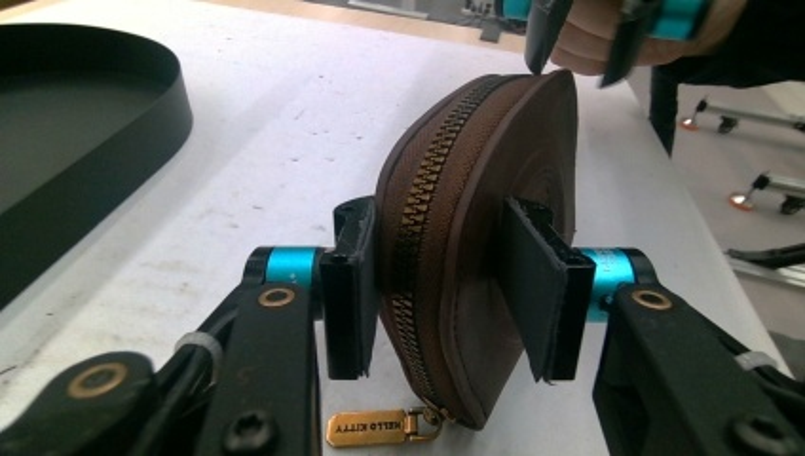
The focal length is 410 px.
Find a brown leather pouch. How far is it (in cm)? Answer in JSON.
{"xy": [485, 151], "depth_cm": 8.9}
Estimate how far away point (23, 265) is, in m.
0.146
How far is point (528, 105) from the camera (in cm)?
10.0
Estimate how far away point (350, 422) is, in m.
0.122
